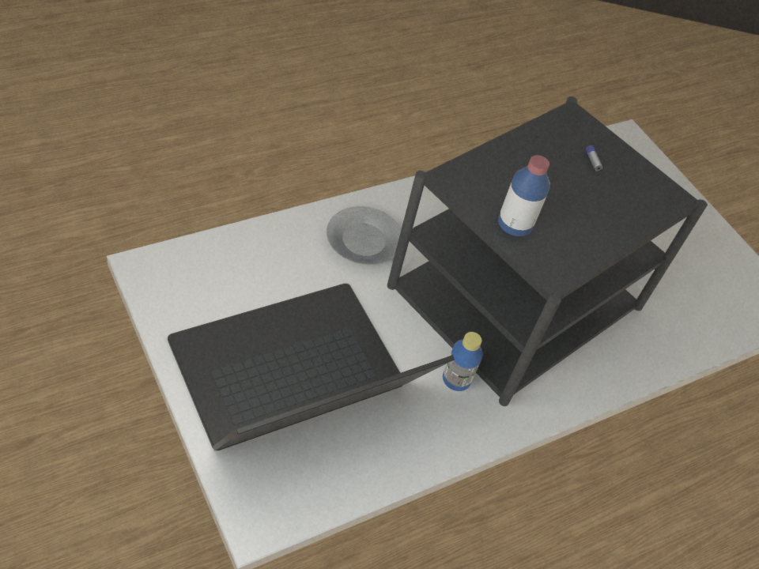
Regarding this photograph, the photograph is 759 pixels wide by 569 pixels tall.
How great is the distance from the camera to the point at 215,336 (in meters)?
1.576

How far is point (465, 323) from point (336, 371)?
0.270 meters

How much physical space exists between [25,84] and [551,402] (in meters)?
2.449

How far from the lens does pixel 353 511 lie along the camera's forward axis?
1423 mm

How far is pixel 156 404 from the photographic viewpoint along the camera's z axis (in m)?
2.516

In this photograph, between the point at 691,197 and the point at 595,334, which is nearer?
the point at 691,197

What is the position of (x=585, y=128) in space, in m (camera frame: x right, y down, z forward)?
(0.375, -0.284, 1.636)

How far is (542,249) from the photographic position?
4.689 ft

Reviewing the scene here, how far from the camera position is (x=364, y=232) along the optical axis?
1794mm

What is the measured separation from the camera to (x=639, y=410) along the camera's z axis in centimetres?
275.7

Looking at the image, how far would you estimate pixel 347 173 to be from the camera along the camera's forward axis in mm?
3207

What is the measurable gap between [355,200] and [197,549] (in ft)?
3.384

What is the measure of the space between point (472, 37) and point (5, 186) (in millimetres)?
1994

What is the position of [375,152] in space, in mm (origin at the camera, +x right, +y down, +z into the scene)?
(-16, -482, 3296)

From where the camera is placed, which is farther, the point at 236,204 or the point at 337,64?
the point at 337,64

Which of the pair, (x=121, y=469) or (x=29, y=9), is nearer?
(x=121, y=469)

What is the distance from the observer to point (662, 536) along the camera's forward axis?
2.501 meters
